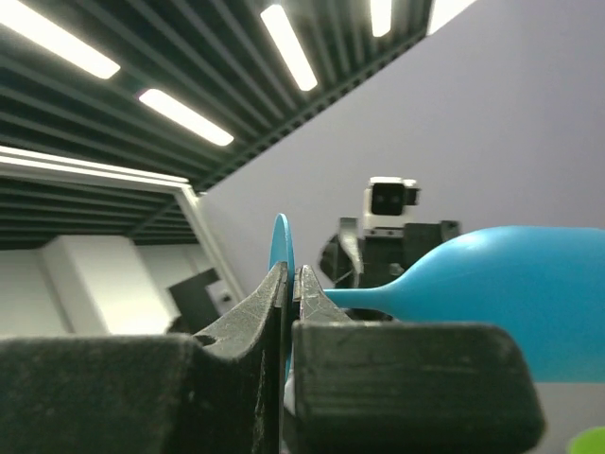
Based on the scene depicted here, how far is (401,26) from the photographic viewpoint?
3.403 meters

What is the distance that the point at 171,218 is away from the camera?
420.9 cm

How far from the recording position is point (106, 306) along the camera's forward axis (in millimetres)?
3254

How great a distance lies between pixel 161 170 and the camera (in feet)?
11.210

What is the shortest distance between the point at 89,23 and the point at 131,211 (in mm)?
2230

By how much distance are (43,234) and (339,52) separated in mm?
3041

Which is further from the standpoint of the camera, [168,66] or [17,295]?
[17,295]

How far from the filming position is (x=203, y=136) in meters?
3.080

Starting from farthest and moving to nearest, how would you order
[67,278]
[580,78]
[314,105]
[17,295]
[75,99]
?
1. [314,105]
2. [67,278]
3. [17,295]
4. [75,99]
5. [580,78]

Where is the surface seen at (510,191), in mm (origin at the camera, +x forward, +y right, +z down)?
(766, 418, -68)

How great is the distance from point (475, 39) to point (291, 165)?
485 mm

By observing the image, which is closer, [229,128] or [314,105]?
[229,128]

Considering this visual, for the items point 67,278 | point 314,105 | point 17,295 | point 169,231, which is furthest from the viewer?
point 169,231

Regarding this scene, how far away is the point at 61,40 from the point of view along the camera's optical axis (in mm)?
1601

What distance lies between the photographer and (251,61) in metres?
2.755

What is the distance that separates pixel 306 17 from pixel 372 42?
0.962 meters

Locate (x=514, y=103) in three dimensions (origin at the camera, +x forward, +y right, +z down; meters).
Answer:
(0.764, 0.426, -0.250)

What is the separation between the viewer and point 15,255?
3.159 m

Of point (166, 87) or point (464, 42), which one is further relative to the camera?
point (166, 87)

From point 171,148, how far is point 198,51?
3.640 feet

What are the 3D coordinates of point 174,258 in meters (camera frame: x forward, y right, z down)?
(4.559, -1.662, 0.422)

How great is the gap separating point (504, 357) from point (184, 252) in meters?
5.069

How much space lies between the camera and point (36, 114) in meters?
2.140
